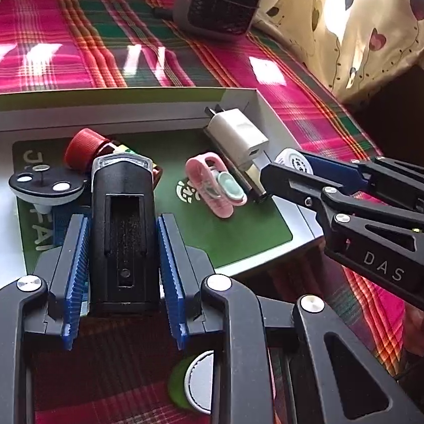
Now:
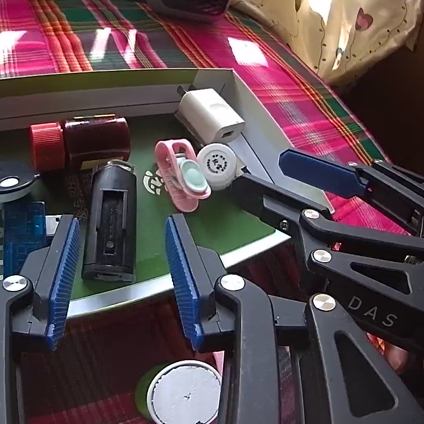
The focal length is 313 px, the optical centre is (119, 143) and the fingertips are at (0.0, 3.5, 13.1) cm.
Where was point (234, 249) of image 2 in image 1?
[254, 254]
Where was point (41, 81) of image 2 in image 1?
[81, 94]
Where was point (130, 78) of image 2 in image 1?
[163, 95]
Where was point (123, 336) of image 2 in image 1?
[158, 330]
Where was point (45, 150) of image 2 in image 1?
[86, 159]
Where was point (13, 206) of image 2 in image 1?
[61, 209]
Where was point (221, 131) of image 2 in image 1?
[249, 151]
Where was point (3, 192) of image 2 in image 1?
[55, 195]
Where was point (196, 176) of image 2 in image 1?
[233, 186]
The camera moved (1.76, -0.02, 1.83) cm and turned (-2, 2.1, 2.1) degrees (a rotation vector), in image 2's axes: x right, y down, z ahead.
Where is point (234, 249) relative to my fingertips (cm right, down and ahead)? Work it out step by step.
Same point in image 1: (254, 254)
Lens distortion: too large to triangulate
Depth ≈ 17.9 cm
Right of the camera ≈ 7.2 cm
Down from the camera ≈ 6.7 cm
From the fingertips = (right, down, depth) − fingertips = (7.2, 6.7, 17.9) − (0.0, 3.5, 13.1) = (7.2, 3.2, 4.8) cm
Between the fingers? no
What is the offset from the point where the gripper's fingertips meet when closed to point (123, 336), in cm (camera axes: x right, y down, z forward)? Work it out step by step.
Same point in image 1: (158, 330)
Lens distortion: too large to triangulate
Depth ≈ 13.5 cm
Right of the camera ≈ 0.2 cm
Down from the camera ≈ 9.7 cm
From the fingertips = (right, down, depth) − fingertips = (0.2, 9.7, 13.5) − (0.0, 3.5, 13.1) = (0.2, 6.2, 0.4) cm
Between the fingers? no
